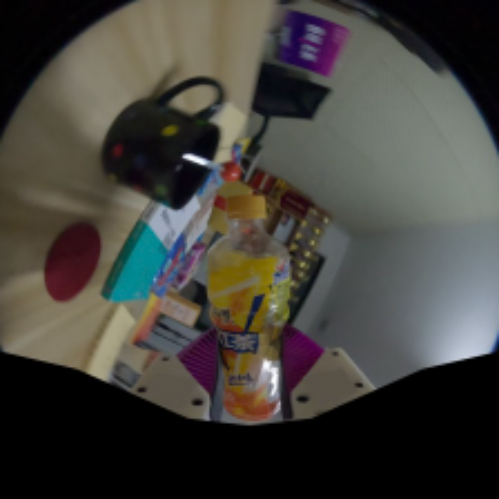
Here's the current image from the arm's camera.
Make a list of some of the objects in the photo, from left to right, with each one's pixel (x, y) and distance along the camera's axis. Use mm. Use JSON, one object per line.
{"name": "teal box", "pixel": [132, 275], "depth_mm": 269}
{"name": "black mug", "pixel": [145, 148], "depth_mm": 108}
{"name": "red ball", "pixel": [230, 172], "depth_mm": 199}

